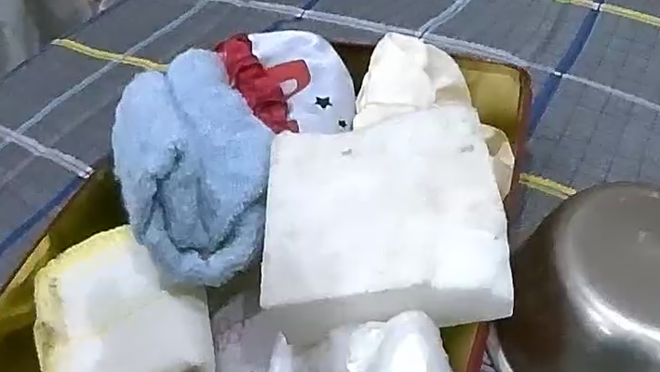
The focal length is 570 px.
> The white foam block at (388,217): how wide?
A) 0.07 m
B) 0.20 m
C) 0.12 m
A) 0.07 m
> Checking: how far is the fluffy light-blue cloth at (192,154) from my camera right now?
A) 0.30 m
B) 0.18 m
C) 0.82 m
D) 0.49 m
B) 0.18 m
> Quick one: depth of the white foam block at (388,217)?
A) 0.16 m
B) 0.10 m
A) 0.16 m
> Q: distance between the fluffy light-blue cloth at (192,154) and the white foam block at (388,217)?
A) 0.26 m
B) 0.04 m
C) 0.13 m
D) 0.07 m
D) 0.07 m
